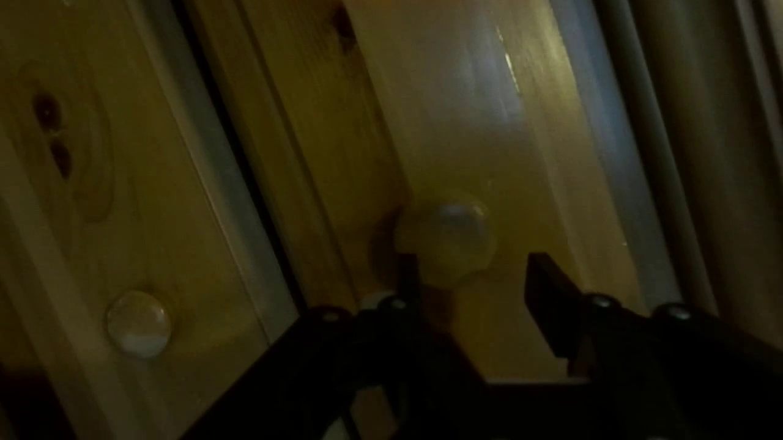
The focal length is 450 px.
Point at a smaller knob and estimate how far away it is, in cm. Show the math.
Location: (139, 324)
Opposite edges: (104, 317), (172, 330)
Span in the image = √((172 - 104)² + (330 - 317)²) = 69 px
Actual span ≈ 4.5 cm
Distance = focal length · actual span / span in the image = 450 · 4.5 / 69 = 29.3 cm
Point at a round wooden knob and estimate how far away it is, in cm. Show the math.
Location: (449, 235)
Opposite edges: (425, 203), (468, 275)
Span in the image = √((468 - 425)² + (275 - 203)²) = 84 px
Actual span ≈ 3.3 cm
Distance = focal length · actual span / span in the image = 450 · 3.3 / 84 = 17.7 cm
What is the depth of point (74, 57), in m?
0.276
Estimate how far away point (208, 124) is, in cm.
27.3
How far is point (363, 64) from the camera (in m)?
0.184
